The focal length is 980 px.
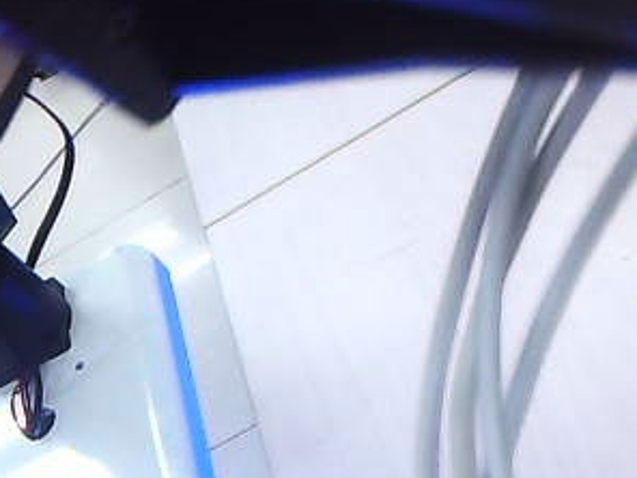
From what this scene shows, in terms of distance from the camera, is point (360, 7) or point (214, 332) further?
point (214, 332)

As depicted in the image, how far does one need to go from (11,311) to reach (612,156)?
0.323 metres

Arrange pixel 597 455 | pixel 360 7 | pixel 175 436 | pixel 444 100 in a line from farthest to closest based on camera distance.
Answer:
pixel 444 100 → pixel 175 436 → pixel 597 455 → pixel 360 7

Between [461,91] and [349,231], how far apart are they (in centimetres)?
10.1

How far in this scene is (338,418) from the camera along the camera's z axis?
44.5 cm

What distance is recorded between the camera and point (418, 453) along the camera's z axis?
40.5cm

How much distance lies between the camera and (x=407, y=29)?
0.120m

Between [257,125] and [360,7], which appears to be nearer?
[360,7]

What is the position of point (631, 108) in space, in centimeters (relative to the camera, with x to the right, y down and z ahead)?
(15.1, -6.3, 47.4)

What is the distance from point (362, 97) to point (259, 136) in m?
0.069

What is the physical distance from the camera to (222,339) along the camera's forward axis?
517 mm

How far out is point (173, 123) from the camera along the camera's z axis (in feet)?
2.206

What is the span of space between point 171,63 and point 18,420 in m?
0.436

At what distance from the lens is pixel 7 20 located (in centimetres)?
11.1

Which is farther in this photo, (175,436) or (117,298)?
(117,298)

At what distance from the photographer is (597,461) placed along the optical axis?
37.8 centimetres

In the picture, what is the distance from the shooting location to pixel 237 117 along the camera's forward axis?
2.021ft

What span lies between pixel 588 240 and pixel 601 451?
0.315 ft

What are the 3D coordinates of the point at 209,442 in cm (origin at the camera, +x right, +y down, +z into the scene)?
(-5.3, 10.0, 47.8)

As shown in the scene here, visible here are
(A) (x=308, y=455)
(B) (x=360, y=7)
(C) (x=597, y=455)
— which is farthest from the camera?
(A) (x=308, y=455)

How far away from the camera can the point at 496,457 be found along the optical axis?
153 mm

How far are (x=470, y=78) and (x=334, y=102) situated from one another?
0.085 m

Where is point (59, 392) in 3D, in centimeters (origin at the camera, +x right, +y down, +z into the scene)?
(-14.4, 8.5, 54.2)
